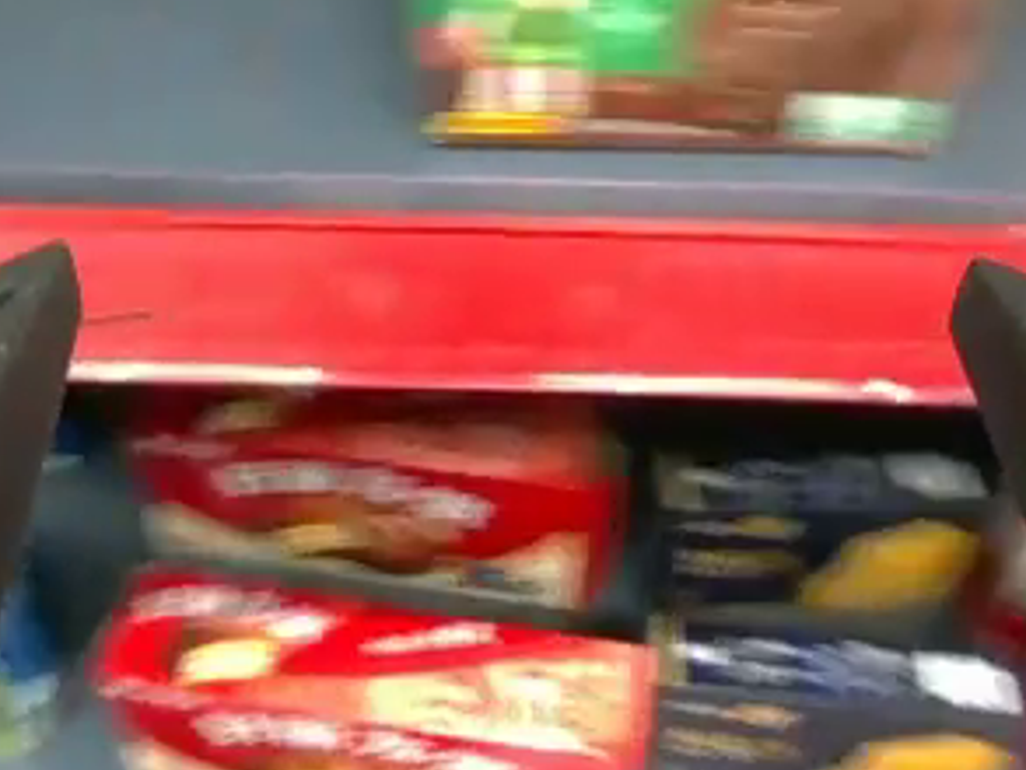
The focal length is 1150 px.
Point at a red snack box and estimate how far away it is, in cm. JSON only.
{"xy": [372, 712], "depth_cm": 48.0}
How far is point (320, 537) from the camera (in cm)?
60.0
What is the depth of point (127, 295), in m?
0.273
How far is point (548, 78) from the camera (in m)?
0.242
